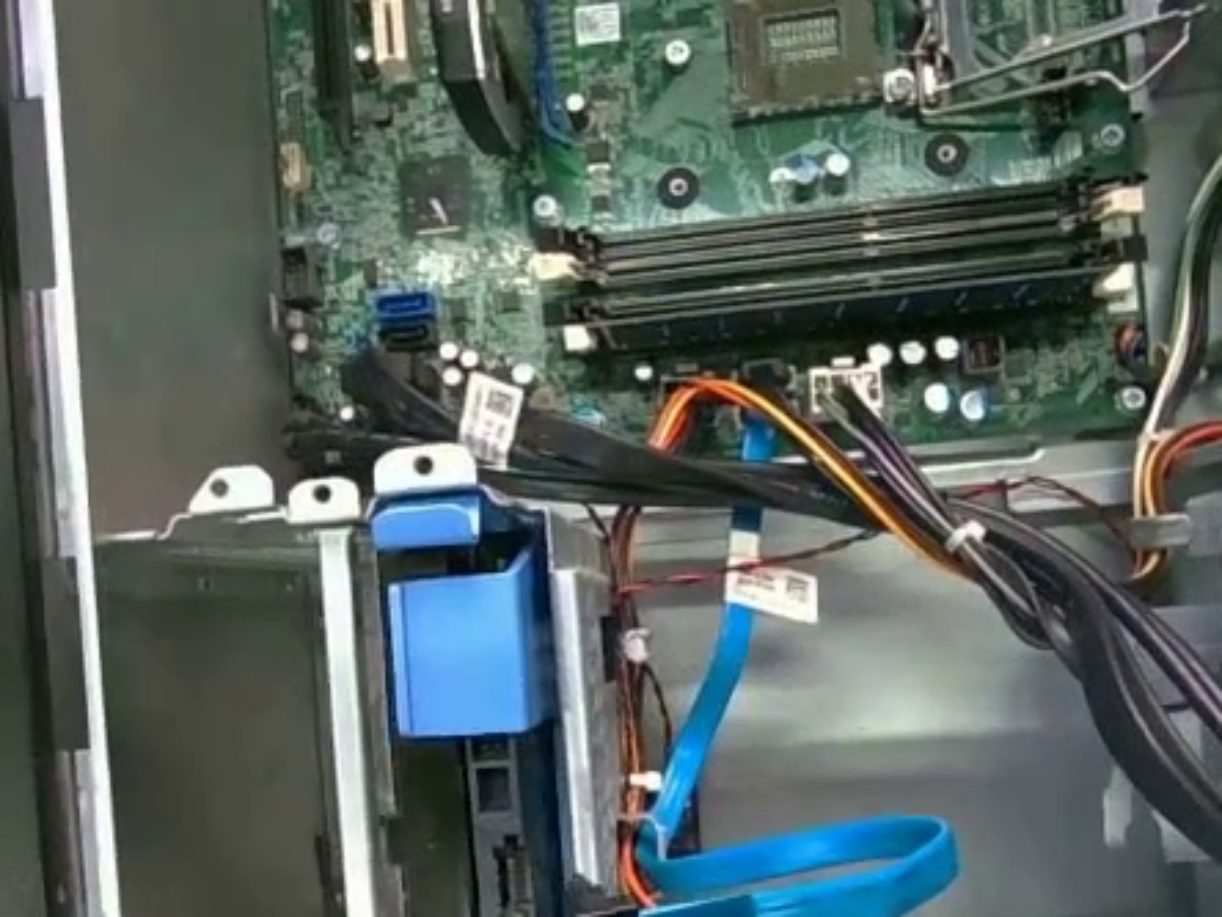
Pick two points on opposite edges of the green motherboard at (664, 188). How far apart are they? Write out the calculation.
Real span ~ 21.4 cm
Opposite edges: (284, 188), (1016, 188)
Span in pixels = 1016 - 284 = 732 px
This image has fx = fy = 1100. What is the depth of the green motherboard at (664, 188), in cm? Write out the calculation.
Depth = focal length * real span / span in pixels = 1100 * 21.4 / 732 = 32.2 cm
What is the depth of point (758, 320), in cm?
29.2
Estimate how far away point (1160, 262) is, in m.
0.305
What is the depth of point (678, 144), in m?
0.318
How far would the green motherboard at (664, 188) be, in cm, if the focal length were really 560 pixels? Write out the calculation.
Depth = focal length * real span / span in pixels = 560 * 21.4 / 732 = 16.4 cm
